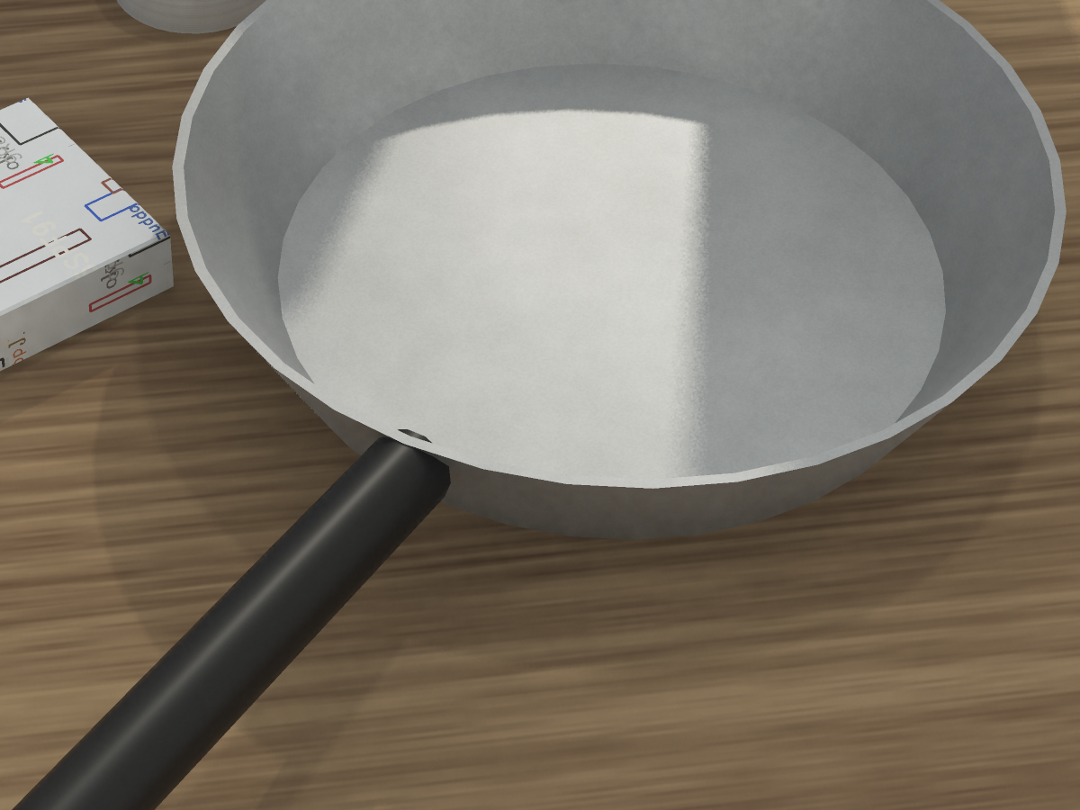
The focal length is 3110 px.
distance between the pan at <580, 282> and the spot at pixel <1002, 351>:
5 in
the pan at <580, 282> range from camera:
34 in
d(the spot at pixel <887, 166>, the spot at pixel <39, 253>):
10 in
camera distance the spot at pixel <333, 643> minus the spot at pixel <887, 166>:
-5 in
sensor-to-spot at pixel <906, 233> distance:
35 in
